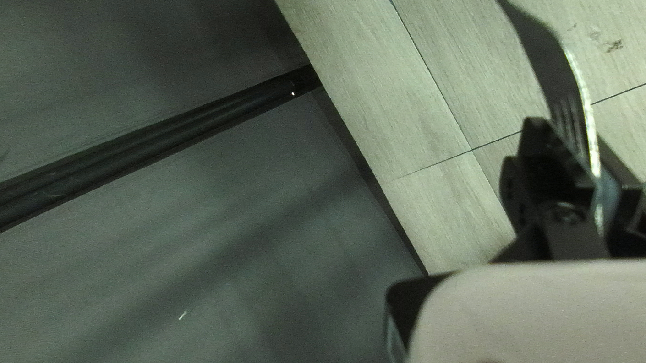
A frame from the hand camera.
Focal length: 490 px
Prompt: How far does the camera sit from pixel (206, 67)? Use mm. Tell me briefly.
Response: 661mm or so.

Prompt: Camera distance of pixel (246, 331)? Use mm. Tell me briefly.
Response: Looks like 570mm.

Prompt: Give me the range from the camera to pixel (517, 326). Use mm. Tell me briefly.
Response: 71mm from the camera.

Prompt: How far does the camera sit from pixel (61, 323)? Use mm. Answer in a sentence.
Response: That's 489mm.

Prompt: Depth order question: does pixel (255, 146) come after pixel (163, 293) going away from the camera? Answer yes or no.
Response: yes

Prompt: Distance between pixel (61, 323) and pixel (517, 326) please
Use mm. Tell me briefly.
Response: Roughly 512mm in a straight line.

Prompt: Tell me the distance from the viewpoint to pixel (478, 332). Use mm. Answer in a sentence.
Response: That's 71mm.

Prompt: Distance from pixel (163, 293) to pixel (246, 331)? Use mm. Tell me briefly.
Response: Close to 101mm.

